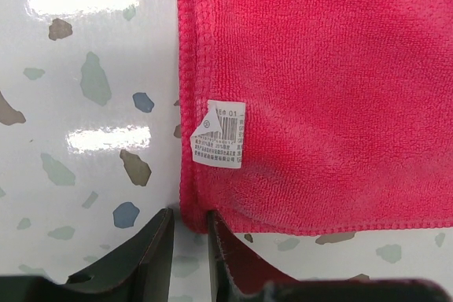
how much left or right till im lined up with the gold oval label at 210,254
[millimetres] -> Not in this picture.
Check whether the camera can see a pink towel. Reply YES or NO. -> YES.
